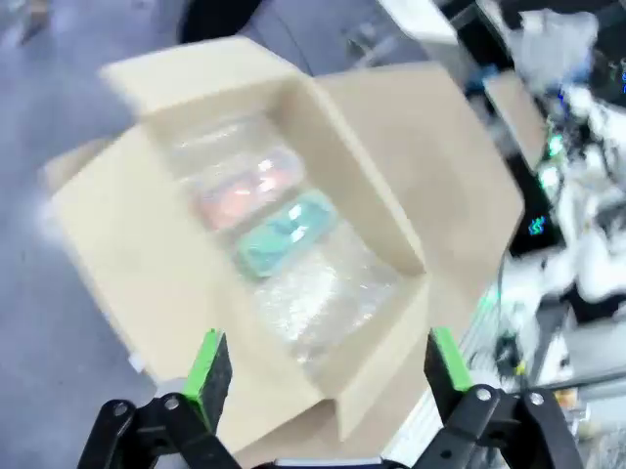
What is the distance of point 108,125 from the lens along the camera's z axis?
3.999 feet

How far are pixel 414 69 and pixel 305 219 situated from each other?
673 mm

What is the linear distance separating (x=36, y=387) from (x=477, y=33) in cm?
402.5

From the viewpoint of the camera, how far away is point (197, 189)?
43.6 cm

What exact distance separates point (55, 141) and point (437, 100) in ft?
4.461

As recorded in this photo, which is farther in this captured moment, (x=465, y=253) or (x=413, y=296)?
(x=465, y=253)

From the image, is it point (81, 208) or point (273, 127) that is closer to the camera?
point (81, 208)

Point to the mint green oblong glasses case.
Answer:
(288,233)

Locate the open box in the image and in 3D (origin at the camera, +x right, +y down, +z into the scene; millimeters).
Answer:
[147,254], at (-155, 14, 308)

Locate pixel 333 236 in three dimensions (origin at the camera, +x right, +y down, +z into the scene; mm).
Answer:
(31, -4, 544)

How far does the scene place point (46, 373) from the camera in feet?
2.842

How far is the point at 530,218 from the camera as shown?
2763 mm

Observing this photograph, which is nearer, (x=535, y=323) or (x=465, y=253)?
(x=465, y=253)

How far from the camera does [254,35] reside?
1729 mm

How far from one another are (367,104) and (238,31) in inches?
31.26

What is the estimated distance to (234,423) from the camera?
318 mm

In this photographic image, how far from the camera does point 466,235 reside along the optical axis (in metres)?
0.781

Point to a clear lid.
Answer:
(245, 188)

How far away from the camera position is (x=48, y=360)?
88.4 cm

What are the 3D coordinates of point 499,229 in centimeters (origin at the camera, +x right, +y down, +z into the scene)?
(52.8, -3.0, 90.8)
